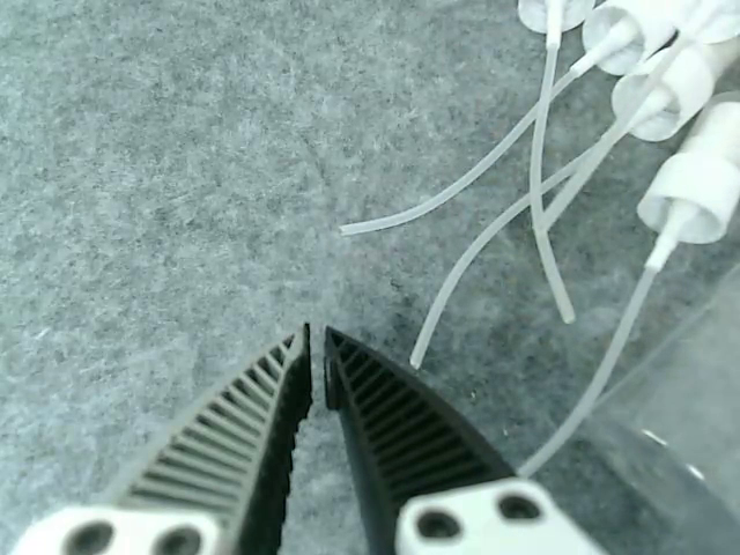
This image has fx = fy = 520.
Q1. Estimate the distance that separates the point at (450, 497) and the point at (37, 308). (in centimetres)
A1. Close to 17.0 cm.

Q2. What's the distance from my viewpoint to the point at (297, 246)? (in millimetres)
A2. 182 mm or so.

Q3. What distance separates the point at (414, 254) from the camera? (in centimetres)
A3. Approximately 17.8 cm.

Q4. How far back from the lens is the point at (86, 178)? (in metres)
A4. I'd estimate 0.193 m.

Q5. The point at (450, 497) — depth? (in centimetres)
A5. The depth is 7.7 cm.

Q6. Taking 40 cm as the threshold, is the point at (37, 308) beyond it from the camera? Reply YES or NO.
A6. NO

